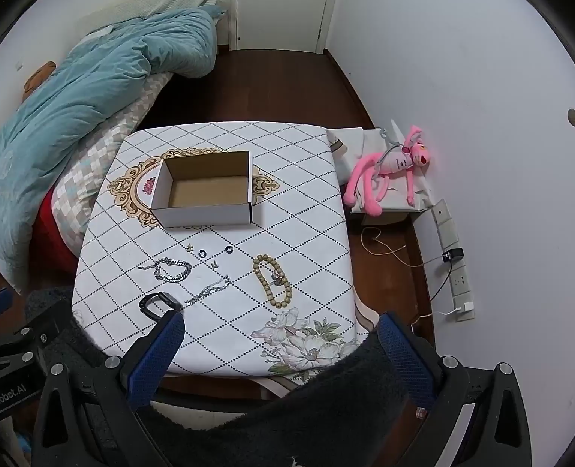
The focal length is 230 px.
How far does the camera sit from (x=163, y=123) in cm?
114.8

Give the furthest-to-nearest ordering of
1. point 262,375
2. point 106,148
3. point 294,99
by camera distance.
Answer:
point 294,99 → point 106,148 → point 262,375

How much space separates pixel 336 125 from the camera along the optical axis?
127.7 cm

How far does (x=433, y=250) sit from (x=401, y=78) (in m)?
0.796

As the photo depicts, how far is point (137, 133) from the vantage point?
512 mm

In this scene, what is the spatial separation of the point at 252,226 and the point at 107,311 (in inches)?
13.04

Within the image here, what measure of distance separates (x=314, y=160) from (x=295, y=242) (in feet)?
0.694

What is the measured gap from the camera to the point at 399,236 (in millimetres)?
967

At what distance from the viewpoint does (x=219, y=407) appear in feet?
1.002

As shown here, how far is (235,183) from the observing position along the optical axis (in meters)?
0.459

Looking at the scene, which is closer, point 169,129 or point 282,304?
point 282,304

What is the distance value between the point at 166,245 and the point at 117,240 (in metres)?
0.122

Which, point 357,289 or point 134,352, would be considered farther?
point 357,289

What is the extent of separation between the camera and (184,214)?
37.0 centimetres

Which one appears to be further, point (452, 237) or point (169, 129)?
point (452, 237)

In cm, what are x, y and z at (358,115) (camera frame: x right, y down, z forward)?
(48.0, -80.1, 136.4)

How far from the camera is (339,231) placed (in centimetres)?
43.8

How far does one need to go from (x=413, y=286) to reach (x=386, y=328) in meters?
0.936

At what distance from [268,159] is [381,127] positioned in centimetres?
92.3

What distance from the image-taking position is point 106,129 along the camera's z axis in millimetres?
487

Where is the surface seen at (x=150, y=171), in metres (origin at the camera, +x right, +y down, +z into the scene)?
(-0.319, -0.151, 0.459)

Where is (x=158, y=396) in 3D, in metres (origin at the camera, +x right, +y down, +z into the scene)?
(-0.236, 0.295, 0.294)

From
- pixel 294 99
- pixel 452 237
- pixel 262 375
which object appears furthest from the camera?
pixel 294 99
